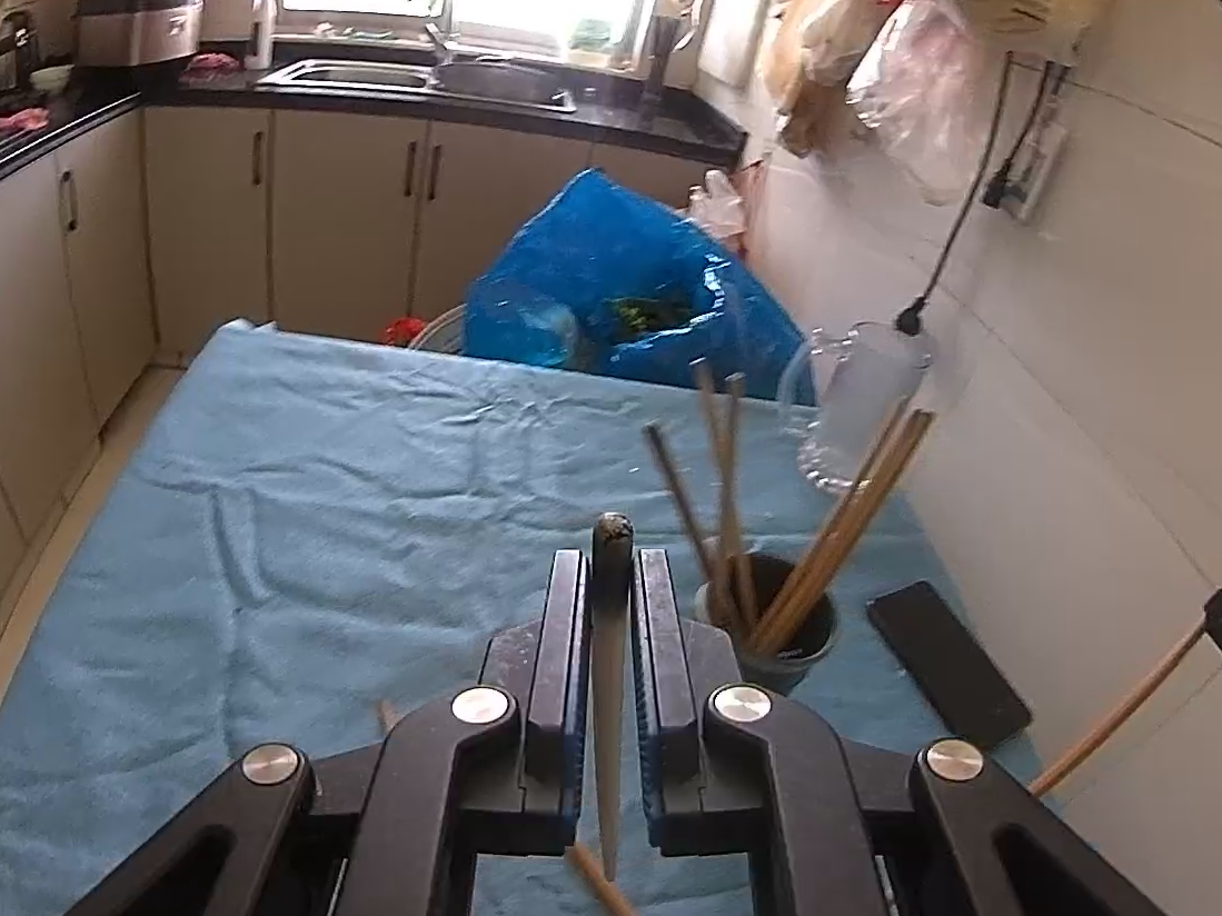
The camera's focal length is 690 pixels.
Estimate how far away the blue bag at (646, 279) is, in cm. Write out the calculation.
Actual span: about 37.6 cm
Opposite edges: (498, 258), (772, 298)
Span in pixels = sqrt((772 - 498)^2 + (298 - 258)^2) = 277 px
Depth = focal length * actual span / span in pixels = 690 * 37.6 / 277 = 93.7 cm
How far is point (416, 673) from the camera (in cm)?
37.7
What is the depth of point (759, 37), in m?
1.398
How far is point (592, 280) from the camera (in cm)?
92.4
